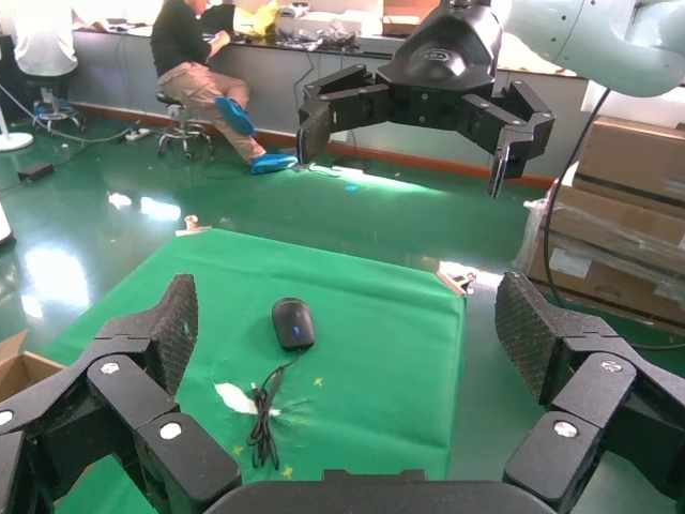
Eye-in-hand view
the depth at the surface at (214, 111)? 140 in
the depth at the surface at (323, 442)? 23 in
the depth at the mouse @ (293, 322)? 29 in
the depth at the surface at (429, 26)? 15 in
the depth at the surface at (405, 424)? 25 in
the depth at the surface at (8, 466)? 3 in
